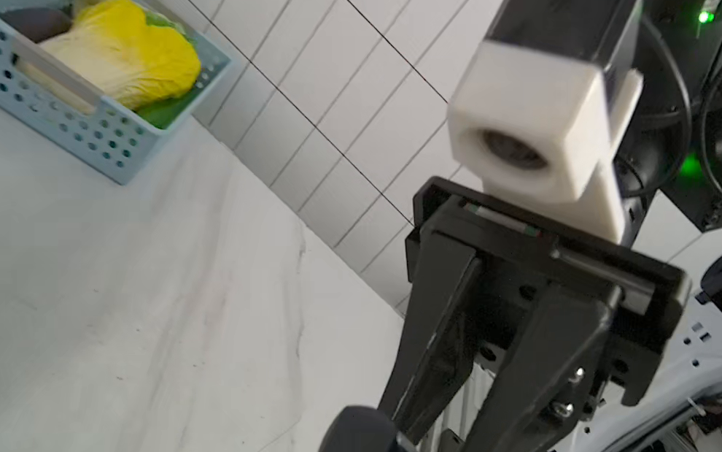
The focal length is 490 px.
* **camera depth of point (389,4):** 71 cm
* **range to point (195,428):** 41 cm
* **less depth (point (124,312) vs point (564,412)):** point (564,412)
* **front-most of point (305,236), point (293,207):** point (305,236)
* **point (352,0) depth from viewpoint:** 73 cm
